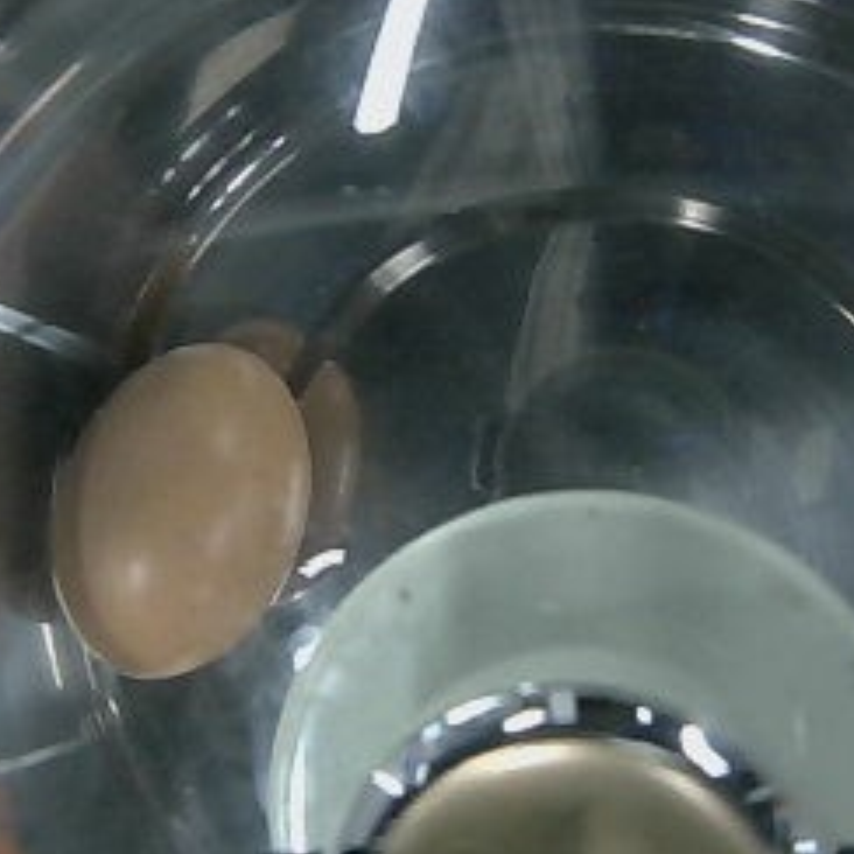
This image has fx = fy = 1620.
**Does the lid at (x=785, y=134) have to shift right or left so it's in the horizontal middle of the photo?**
left

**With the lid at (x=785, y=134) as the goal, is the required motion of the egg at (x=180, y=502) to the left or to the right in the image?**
right

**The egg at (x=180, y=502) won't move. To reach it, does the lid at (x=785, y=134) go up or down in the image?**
down

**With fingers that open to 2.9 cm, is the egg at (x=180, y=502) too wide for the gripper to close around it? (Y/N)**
Y

